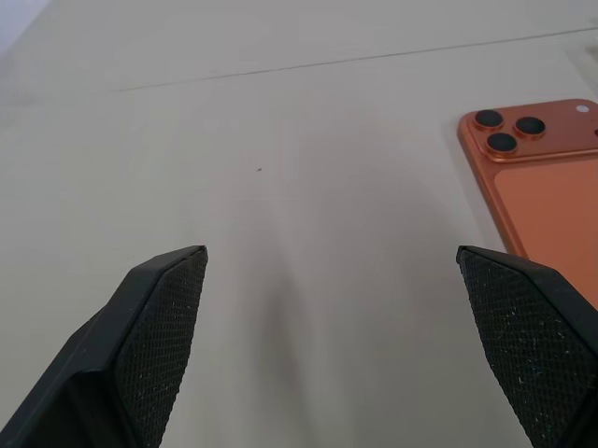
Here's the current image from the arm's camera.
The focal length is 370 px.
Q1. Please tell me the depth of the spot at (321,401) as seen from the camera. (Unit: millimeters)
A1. approximately 132 millimeters

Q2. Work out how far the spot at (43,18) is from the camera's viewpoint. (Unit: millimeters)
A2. approximately 368 millimeters

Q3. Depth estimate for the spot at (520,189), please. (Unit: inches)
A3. approximately 6.7 inches

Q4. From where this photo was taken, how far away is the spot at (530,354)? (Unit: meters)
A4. approximately 0.070 meters

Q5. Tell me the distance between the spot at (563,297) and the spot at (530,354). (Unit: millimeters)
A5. approximately 13 millimeters

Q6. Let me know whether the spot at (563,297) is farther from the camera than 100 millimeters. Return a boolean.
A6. false

